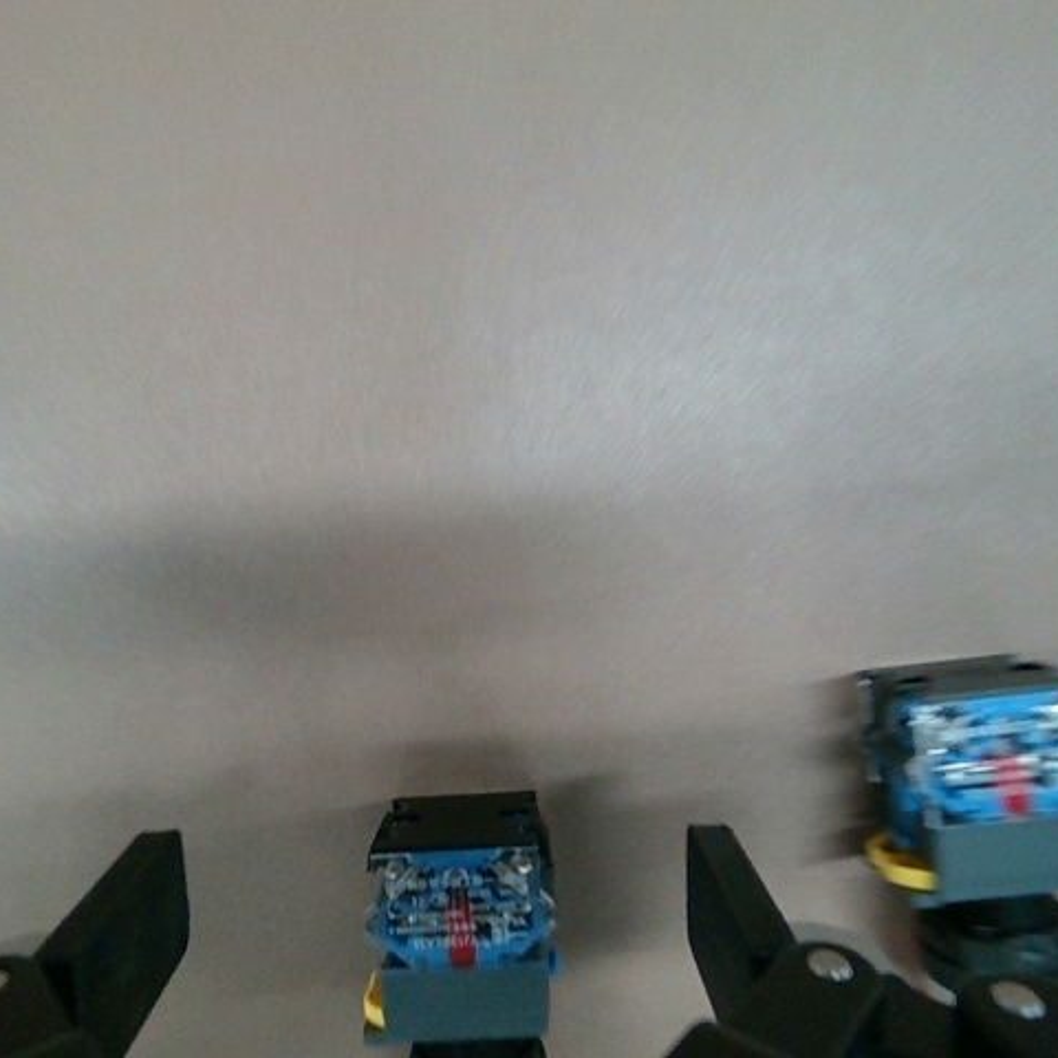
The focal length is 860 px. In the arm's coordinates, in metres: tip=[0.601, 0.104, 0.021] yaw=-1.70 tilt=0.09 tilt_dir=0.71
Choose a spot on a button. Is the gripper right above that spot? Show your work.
Button: pixel (461, 926)
Going straight down, the gripper lands at: (436, 842)
Error right in the image ≈ 0.005 m
Error up in the image ≈ -0.013 m
Image right, in the arm's axes = (cos(yaw), sin(yaw)) = (cos(-1.70), sin(-1.70)) = (-0.129, -0.992)
Image up, in the arm's axes = (-sin(yaw), cos(yaw)) = (0.992, -0.129)
Move = error right · image right + error up · image up = 0.005 · (-0.129, -0.992) + (-0.013) · (0.992, -0.129) = (-0.014, -0.003) m
Target = tip + move = (0.601, 0.104) + (-0.014, -0.003) = (0.587, 0.101) m
Distance to move = √((-0.014)² + (-0.003)²) = 0.014 m
Lined up (within 0.02 m)? 0.014 < 0.02, so yes
